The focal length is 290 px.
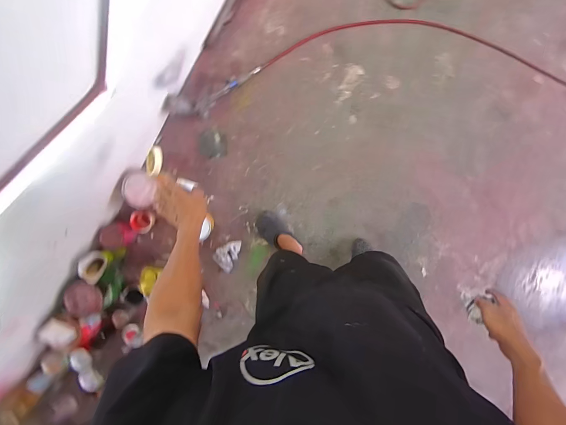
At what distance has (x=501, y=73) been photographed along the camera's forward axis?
1.382 metres

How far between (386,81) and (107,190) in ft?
4.552

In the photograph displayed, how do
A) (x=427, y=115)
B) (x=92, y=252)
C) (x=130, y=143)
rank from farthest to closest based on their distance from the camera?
(x=427, y=115) → (x=92, y=252) → (x=130, y=143)

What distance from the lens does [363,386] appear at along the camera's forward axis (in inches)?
15.60

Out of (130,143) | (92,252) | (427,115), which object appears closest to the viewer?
(130,143)

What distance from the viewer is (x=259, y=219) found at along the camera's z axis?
1477 millimetres

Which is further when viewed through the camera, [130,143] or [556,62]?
[556,62]

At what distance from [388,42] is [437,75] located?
0.963ft

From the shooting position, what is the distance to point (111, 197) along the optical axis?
1296 millimetres

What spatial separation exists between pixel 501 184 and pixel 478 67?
0.595 metres

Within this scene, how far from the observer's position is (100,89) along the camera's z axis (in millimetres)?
821

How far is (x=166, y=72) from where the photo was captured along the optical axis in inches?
46.62

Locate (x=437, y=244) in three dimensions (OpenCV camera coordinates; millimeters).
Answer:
(828, 169, 1550)

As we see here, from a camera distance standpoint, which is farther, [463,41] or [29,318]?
[463,41]

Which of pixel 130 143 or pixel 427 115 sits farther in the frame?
pixel 427 115

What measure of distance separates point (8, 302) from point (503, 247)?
224.5 cm

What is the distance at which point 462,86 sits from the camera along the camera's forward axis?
4.674 feet

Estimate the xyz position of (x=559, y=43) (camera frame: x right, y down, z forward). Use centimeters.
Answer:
(132.4, -80.9, 138.3)

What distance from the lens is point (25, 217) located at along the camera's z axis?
809 mm

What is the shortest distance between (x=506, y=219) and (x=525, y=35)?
920mm

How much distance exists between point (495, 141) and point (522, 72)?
1.055ft

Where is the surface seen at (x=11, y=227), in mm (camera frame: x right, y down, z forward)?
(-734, 39, 783)

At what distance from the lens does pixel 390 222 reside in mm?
1516
